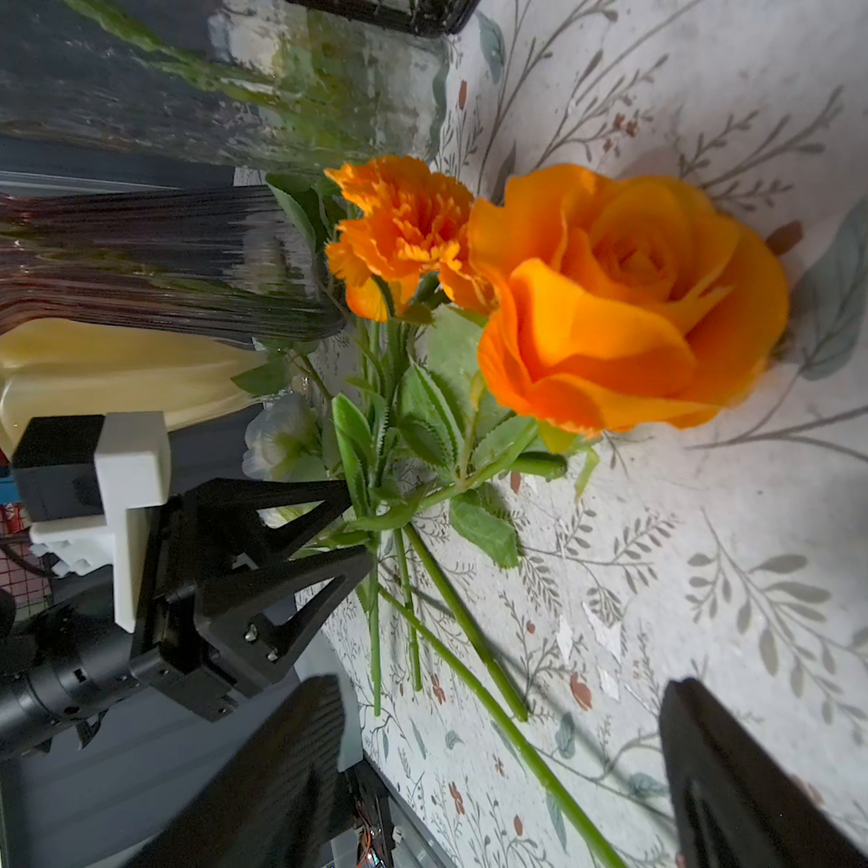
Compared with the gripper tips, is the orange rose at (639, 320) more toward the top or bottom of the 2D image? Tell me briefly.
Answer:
The orange rose at (639, 320) is closer to the top edge than the gripper tips.
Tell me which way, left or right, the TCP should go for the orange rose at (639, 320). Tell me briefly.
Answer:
Right!
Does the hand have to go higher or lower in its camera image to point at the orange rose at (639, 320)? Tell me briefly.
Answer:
Up from the camera's view.
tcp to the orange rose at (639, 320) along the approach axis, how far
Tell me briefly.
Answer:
Close to 27mm.
